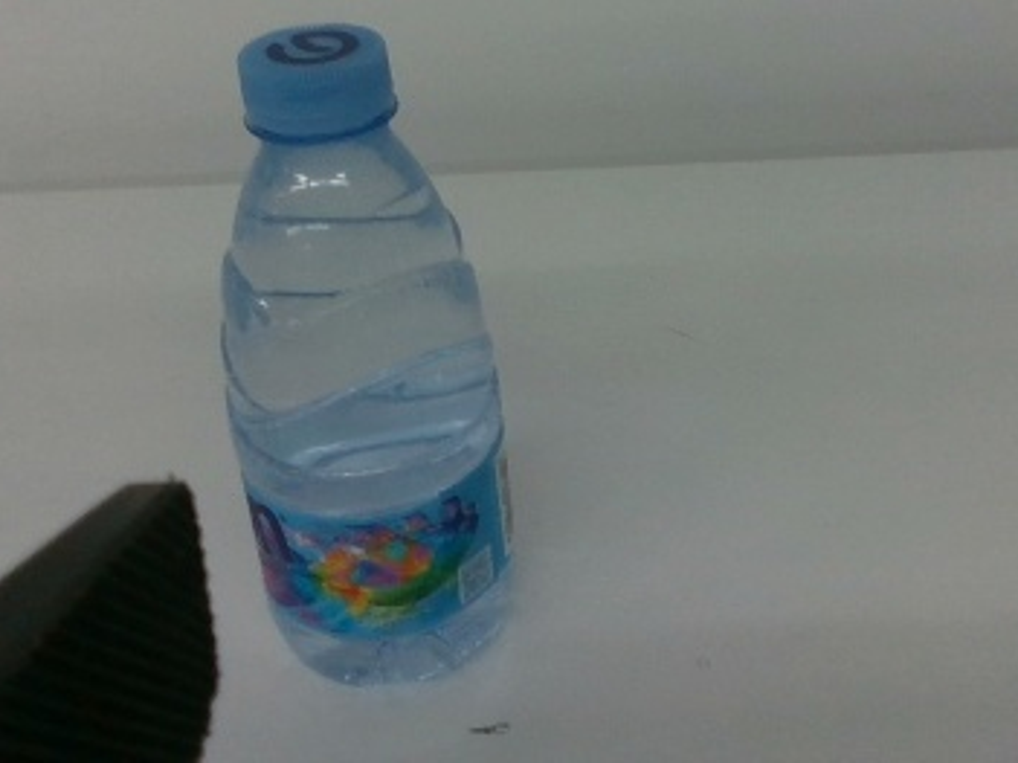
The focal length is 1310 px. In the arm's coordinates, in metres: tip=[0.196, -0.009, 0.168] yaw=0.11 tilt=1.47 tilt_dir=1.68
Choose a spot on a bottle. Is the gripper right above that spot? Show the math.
Bottle: pixel (361, 372)
Going straight down, the gripper lands: below the picture
Offset right in the picture ≈ -0.055 m
Offset up in the picture ≈ 0.154 m
Picture right, in the arm's axes = (cos(yaw), sin(yaw)) = (cos(0.11), sin(0.11)) = (0.994, 0.110)
Picture up, in the arm's axes = (-sin(yaw), cos(yaw)) = (-0.110, 0.994)
Move = offset right × picture right + offset up × picture up = -0.055 × (0.994, 0.110) + 0.154 × (-0.110, 0.994) = (-0.072, 0.147) m
Goal = tip + move = (0.196, -0.009) + (-0.072, 0.147) = (0.124, 0.138) m
Length of the move = √((-0.072)² + 0.147²) = 0.164 m
Lined up (within 0.02 m)? 0.164 ≥ 0.02, so no
